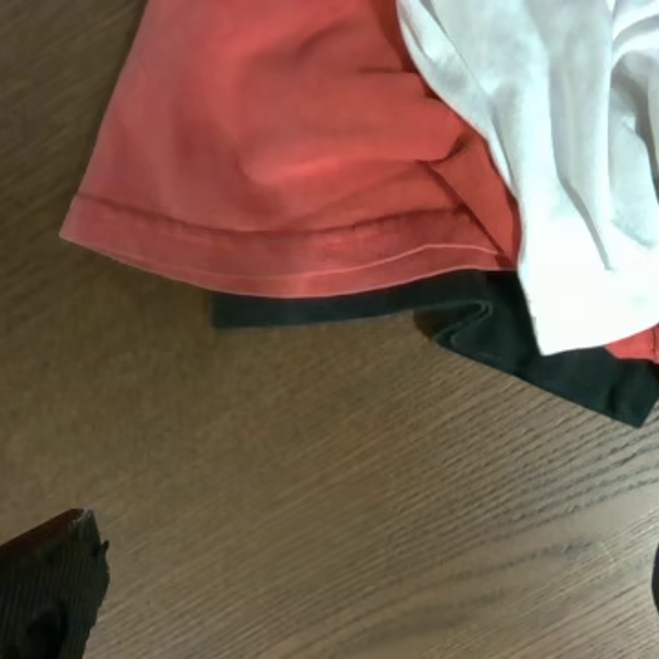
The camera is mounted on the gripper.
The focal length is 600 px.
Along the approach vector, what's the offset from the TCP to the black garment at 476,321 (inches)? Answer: It's 4.2 in.
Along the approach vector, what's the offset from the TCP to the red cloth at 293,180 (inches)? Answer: It's 5.0 in.
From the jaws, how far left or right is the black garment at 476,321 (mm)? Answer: It comes to 31 mm to the right.
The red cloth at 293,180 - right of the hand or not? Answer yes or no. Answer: no
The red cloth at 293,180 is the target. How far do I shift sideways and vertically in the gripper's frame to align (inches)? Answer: Go 1.1 in to the left and 1.3 in up.
